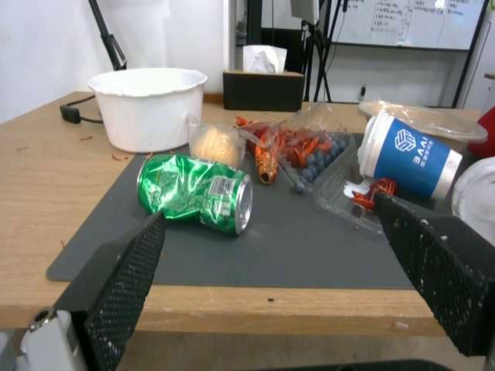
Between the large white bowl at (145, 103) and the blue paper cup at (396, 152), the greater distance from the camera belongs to the large white bowl.
